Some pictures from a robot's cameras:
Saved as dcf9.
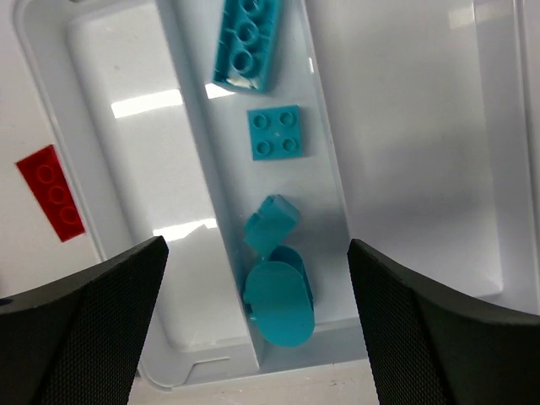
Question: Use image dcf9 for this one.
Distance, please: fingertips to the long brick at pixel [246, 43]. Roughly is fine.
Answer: approx. 119 mm

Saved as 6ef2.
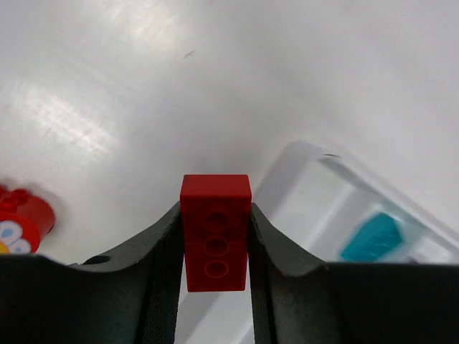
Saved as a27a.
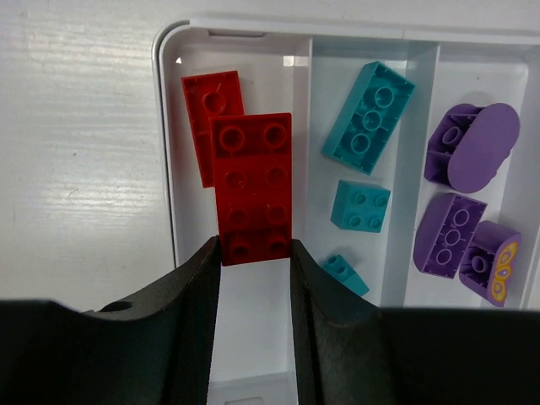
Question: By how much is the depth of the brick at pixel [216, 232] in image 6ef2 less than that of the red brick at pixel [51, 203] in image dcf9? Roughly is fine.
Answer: 100 mm

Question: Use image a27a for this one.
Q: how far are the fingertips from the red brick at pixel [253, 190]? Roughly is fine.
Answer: approx. 29 mm

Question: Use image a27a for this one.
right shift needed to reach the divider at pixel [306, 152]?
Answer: yes

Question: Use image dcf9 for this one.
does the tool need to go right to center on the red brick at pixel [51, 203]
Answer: no

